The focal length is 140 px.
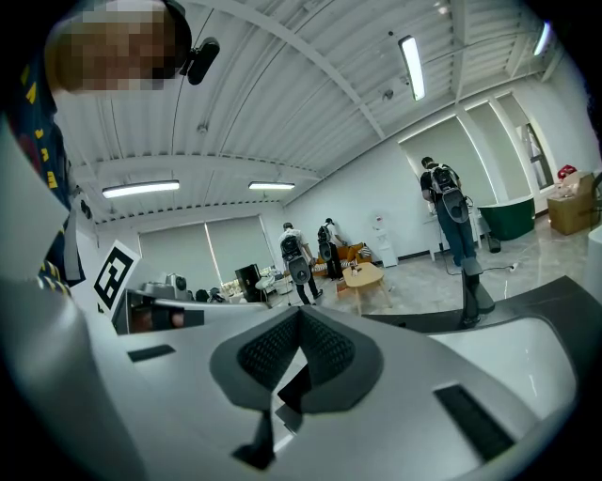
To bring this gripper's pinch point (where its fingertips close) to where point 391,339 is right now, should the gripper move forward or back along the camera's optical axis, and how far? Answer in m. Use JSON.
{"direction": "back", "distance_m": 0.045}

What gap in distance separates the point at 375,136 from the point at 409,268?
2.927 meters

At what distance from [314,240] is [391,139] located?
346.4 centimetres

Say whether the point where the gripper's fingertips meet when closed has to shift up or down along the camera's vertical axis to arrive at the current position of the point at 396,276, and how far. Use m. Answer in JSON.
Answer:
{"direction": "down", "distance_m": 0.693}

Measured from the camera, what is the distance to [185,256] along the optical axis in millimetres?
2998

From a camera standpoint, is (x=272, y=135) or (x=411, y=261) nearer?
(x=272, y=135)

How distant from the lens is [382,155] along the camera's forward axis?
2783 millimetres

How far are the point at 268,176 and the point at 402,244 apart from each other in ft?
11.648

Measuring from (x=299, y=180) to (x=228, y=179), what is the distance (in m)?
2.056

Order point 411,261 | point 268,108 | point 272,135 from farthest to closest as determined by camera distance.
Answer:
point 411,261 > point 272,135 > point 268,108

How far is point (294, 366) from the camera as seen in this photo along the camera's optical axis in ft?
3.777

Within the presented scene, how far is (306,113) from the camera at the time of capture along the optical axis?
1707 millimetres

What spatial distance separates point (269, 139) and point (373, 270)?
2.619 m

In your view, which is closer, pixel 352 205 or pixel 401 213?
pixel 401 213

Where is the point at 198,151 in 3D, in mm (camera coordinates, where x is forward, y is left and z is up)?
(1666, 1531, 1283)

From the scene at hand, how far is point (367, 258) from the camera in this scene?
10.370 ft

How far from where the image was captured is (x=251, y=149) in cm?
213.2

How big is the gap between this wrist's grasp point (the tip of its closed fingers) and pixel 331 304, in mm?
2487

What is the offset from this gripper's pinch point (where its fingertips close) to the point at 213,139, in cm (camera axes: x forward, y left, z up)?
(147.5, 123.6, 143.5)

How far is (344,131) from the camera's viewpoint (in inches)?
91.47

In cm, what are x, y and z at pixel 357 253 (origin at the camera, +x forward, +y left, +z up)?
(304.8, -129.1, -37.3)

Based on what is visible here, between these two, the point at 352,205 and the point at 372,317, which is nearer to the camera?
the point at 372,317

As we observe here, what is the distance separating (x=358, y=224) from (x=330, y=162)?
5.860 feet

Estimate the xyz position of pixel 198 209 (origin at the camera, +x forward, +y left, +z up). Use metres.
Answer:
(3.264, 2.712, 0.740)

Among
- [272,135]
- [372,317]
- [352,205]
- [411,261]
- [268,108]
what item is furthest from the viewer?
[352,205]

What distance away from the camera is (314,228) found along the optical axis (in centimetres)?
434.4

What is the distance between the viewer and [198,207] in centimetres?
327.2
